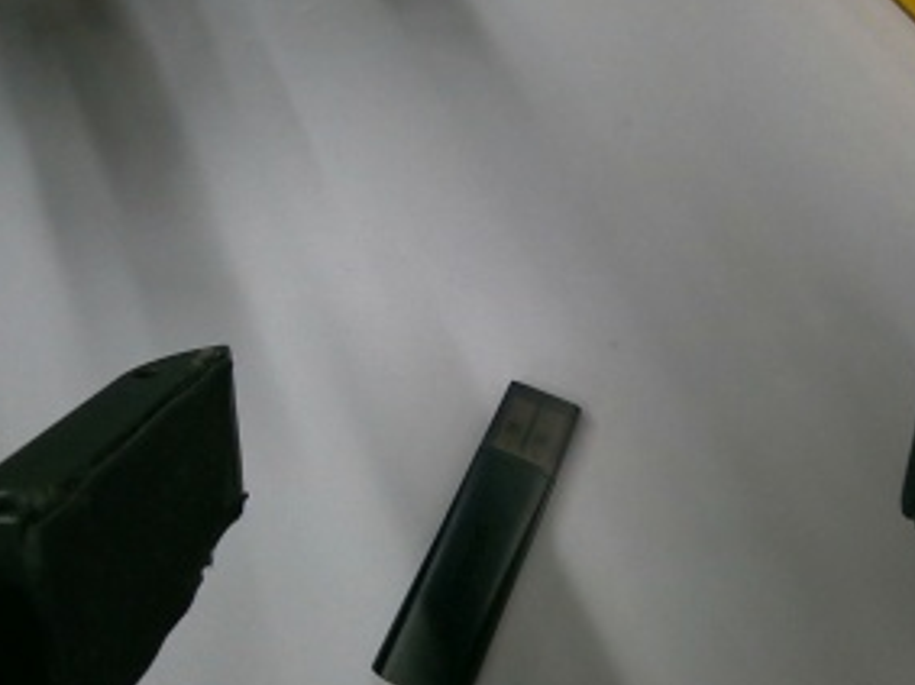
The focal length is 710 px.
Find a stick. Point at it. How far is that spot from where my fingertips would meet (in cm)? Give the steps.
Where the fingertips would meet: pixel (555, 360), depth ≈ 11.2 cm
Stick: pixel (480, 563), depth ≈ 13.1 cm
Ahead = object depth - fingertip depth = 13.1 - 11.2 = 1.9 cm
Right of the fingertips ≈ -1.3 cm
Down from the fingertips ≈ 3.9 cm
Distance = √(ahead² + right² + down²) = √(1.9² + (-1.3)² + 3.9²) = 4.5 cm
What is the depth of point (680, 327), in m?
0.155
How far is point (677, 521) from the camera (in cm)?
13.9
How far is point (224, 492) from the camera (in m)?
0.081
